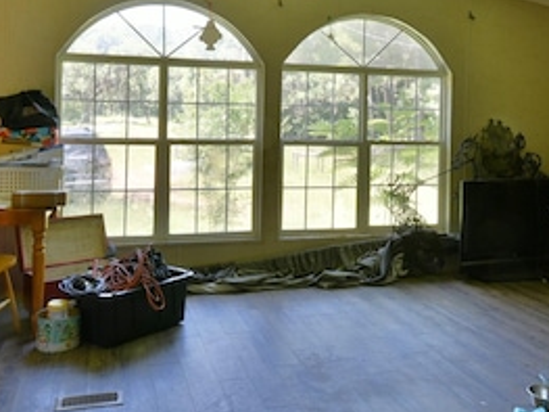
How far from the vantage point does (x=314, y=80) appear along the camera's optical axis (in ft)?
16.3

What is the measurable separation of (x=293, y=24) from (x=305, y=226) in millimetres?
1639

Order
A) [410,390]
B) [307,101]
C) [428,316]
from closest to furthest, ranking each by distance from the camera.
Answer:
[410,390], [428,316], [307,101]

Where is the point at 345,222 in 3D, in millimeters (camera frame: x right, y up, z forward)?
(589, -115, 5224)

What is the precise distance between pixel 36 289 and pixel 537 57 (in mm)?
4465

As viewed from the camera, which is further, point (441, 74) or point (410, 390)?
point (441, 74)

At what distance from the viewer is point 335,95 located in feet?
16.5

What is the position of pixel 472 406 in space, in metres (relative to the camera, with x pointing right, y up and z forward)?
(0.87, -0.86, 2.88)

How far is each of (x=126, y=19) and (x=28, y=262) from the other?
1.86 m

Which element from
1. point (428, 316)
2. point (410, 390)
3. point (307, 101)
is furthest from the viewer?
point (307, 101)

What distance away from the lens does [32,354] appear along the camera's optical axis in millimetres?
3382

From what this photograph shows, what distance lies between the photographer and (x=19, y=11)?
4.22 meters

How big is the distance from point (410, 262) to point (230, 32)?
2.32 meters

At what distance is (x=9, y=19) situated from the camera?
4213mm

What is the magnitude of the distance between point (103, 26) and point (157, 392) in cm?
275

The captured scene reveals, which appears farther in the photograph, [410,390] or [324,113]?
[324,113]

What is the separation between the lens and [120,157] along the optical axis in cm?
462

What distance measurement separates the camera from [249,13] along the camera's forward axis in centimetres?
466

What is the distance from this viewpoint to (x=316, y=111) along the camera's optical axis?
501 cm

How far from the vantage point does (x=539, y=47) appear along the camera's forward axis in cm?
537

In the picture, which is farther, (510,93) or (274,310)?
(510,93)

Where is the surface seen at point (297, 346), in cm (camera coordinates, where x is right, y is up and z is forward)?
(13, -75, 357)

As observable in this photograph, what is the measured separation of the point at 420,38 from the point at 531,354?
2745 millimetres
